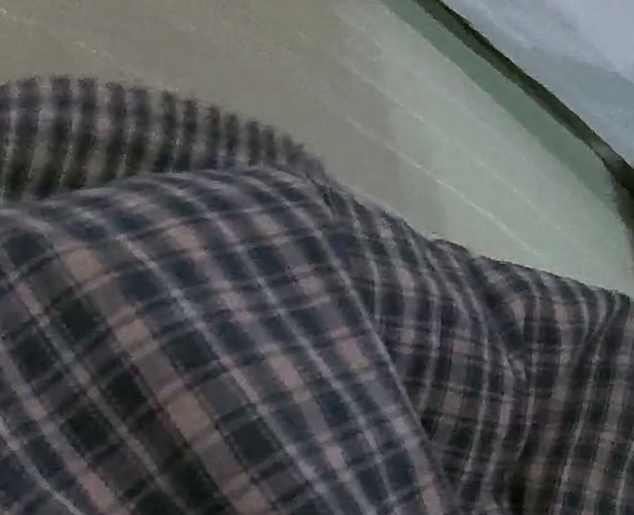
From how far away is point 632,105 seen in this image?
1.783 feet

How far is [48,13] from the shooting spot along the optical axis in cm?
24.6

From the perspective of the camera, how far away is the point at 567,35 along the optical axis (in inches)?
19.60

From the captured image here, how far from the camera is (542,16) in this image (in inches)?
19.22

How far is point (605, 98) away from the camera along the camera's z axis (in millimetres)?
544
